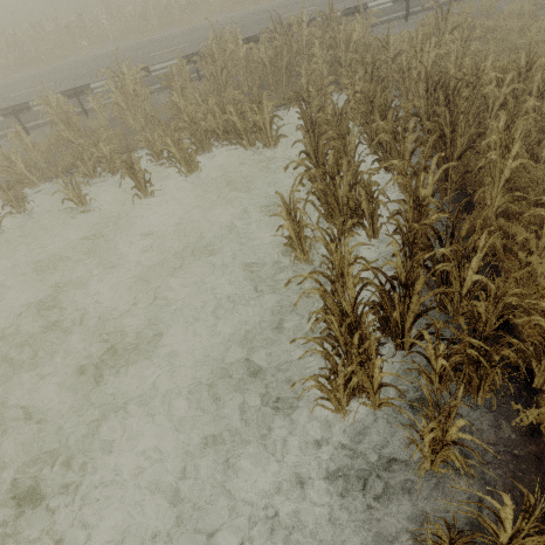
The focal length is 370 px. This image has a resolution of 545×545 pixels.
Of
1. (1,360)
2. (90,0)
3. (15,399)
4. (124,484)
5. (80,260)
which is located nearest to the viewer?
(124,484)

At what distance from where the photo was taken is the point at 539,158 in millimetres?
7027

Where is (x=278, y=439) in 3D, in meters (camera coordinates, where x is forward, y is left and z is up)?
(5.02, -0.08, -2.14)

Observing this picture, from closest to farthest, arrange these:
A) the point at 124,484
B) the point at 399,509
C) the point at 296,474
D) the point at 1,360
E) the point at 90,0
the point at 399,509, the point at 296,474, the point at 124,484, the point at 1,360, the point at 90,0

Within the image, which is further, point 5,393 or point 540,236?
point 5,393

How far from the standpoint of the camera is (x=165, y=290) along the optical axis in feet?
24.5

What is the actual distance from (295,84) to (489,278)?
8655mm

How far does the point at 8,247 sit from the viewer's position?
9.42 metres

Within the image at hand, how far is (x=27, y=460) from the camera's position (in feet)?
18.7

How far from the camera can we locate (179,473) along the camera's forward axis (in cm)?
507

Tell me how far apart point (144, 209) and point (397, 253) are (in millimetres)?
7038

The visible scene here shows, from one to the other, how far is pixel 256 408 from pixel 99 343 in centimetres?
338

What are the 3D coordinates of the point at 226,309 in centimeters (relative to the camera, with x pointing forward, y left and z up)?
(671, 83, -63)

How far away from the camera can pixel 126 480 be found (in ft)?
17.1

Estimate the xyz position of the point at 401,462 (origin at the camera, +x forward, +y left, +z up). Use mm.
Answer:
(4497, -1482, -2164)

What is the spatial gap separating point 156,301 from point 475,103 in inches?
290

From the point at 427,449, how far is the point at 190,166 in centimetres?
774

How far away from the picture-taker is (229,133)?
9.88 m

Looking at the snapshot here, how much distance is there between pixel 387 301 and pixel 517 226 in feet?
9.76

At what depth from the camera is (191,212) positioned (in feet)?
29.7

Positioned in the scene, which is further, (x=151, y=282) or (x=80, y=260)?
(x=80, y=260)

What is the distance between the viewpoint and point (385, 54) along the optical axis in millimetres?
9571

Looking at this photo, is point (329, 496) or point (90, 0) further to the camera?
point (90, 0)
